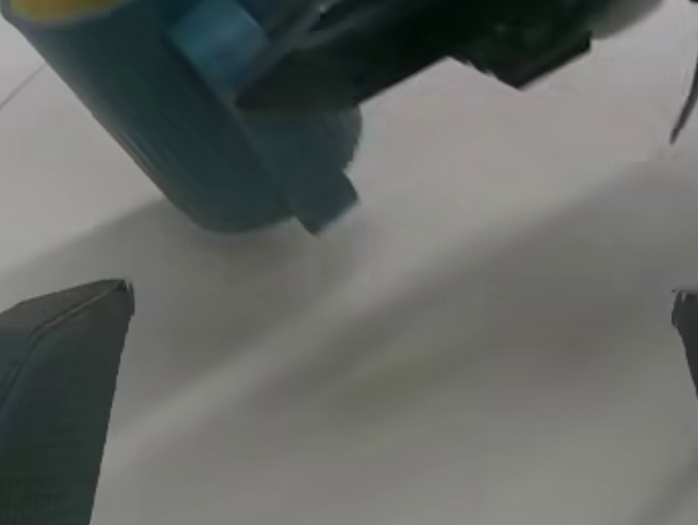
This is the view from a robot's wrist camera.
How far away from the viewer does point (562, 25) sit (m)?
0.211m
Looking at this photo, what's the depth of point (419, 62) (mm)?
215mm
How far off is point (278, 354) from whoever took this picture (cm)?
28.3cm
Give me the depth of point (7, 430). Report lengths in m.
0.066m
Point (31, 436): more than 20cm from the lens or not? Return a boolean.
false
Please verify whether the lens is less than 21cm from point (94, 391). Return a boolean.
true
